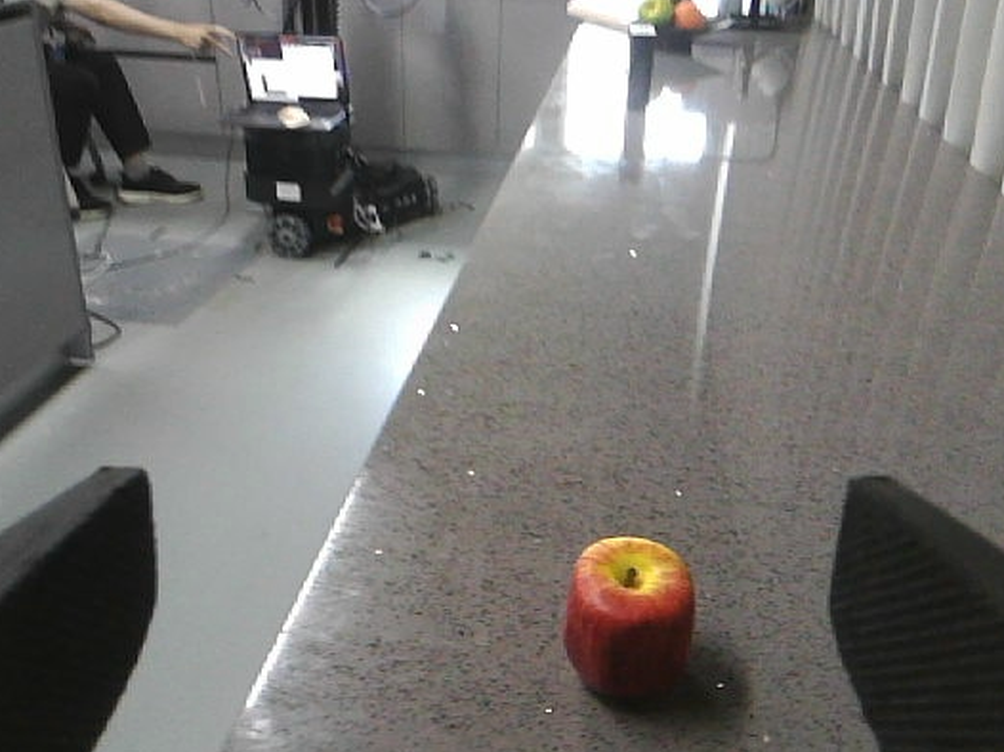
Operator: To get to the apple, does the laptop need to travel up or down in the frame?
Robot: down
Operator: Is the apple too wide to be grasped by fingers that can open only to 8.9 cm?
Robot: nope
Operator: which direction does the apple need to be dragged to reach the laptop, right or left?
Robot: left
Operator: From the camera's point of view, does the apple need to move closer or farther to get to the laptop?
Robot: farther
